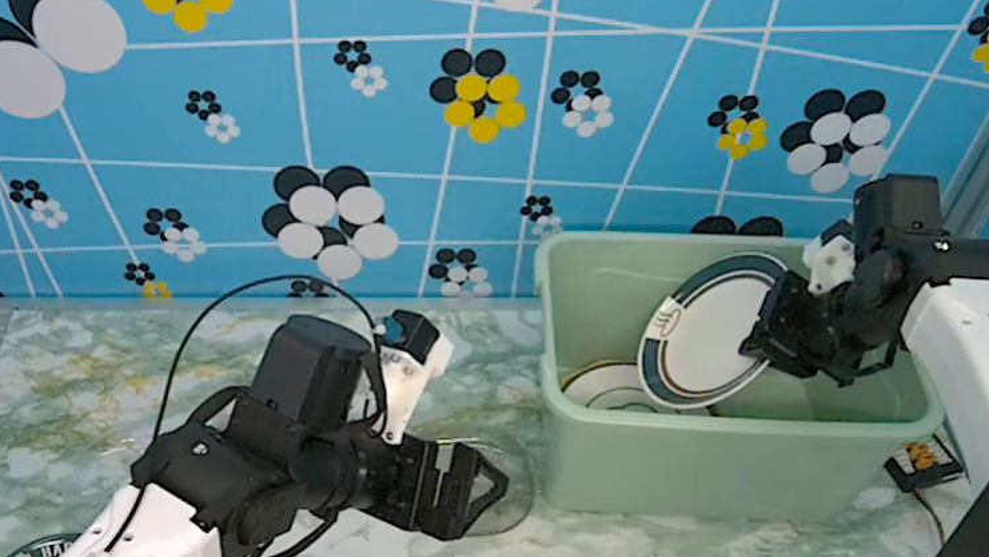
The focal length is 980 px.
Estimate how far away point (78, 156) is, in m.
1.10
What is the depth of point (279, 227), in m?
1.19
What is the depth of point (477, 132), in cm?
108.9
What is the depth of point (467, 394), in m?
1.14
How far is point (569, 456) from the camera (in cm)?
96.0
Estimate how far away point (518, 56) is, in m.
1.02
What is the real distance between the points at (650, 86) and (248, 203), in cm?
47.0
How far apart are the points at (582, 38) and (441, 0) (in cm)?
15.0
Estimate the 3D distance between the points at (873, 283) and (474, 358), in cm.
52.4
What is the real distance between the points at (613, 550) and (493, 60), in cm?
52.3
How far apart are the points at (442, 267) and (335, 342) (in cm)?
64.7
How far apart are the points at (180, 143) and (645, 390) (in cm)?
57.3
